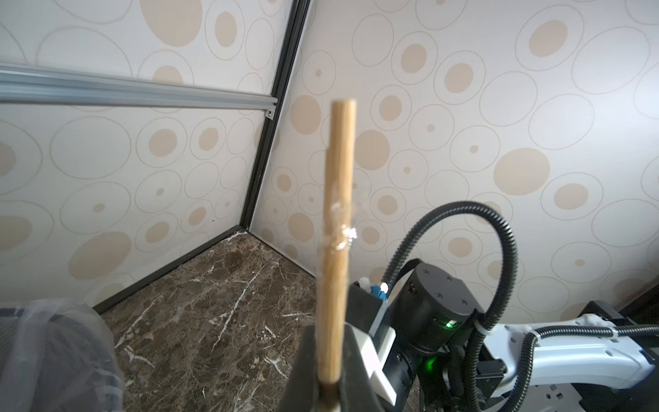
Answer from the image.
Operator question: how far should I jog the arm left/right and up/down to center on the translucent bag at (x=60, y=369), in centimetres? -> left by 26.4, down by 15.1
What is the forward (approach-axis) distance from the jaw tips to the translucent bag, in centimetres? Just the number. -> 7.3
